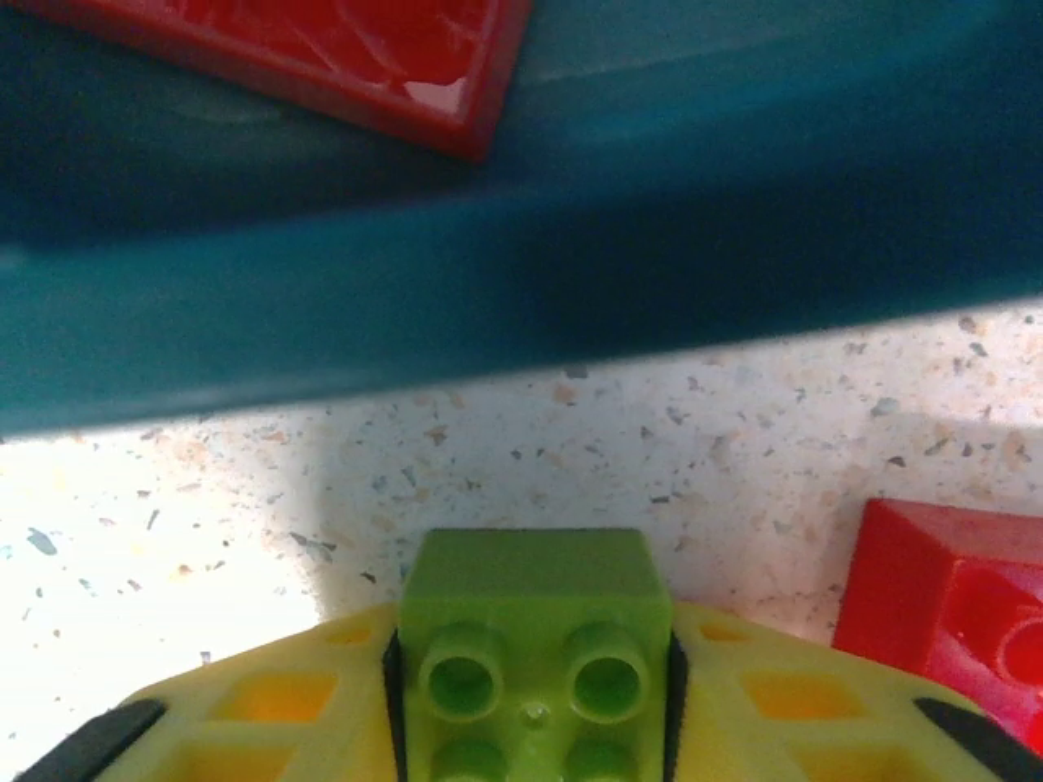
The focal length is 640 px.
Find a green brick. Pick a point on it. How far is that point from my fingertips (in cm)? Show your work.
Where the fingertips would meet: pixel (533, 634), depth ≈ 9.3 cm
Green brick: pixel (533, 631), depth ≈ 7.4 cm
Ahead = object depth − fingertip depth = 7.4 − 9.3 = -1.9 cm
Right of the fingertips ≈ 0.0 cm
Down from the fingertips ≈ -0.8 cm
Straight-line distance = √(ahead² + right² + down²) = √((-1.9)² + 0.0² + (-0.8)²) = 2.1 cm
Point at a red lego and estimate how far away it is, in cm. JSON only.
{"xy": [942, 598], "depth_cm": 7.3}
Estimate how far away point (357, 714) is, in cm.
6.1
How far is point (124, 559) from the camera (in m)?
0.093
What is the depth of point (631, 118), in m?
0.079
